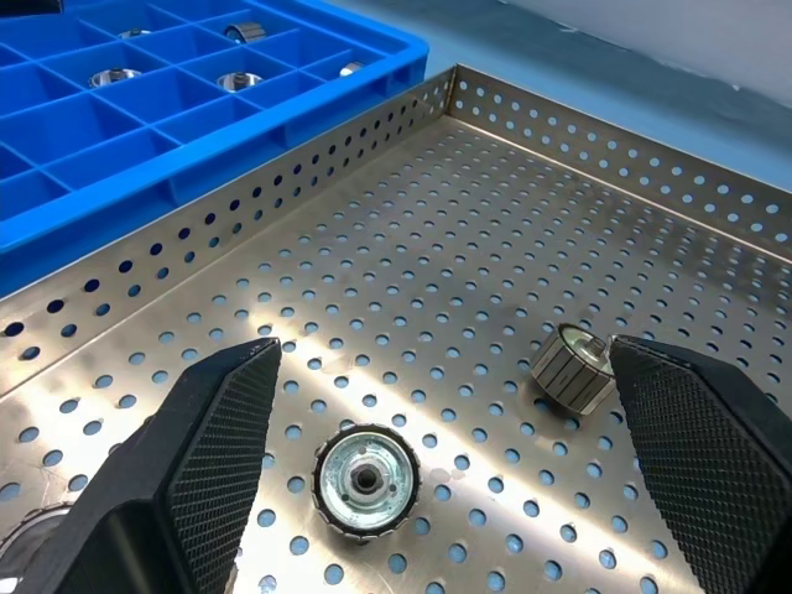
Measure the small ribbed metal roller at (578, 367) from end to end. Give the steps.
Physical size ~ 3.5 cm
Opposite edges: (555, 400), (598, 339)
Apparent size = sqrt((598 - 555)**2 + (400 - 339)**2) = 75 px
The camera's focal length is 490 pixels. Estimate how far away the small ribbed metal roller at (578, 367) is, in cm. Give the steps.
Distance from the camera = focal length * physical size / apparent size = 490 * 3.5 / 75 = 22.9 cm
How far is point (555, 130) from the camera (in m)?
0.376
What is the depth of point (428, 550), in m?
0.183
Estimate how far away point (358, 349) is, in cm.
24.1
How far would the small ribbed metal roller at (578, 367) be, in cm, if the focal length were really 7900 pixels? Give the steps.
Distance from the camera = focal length * physical size / apparent size = 7900 * 3.5 / 75 = 368.7 cm
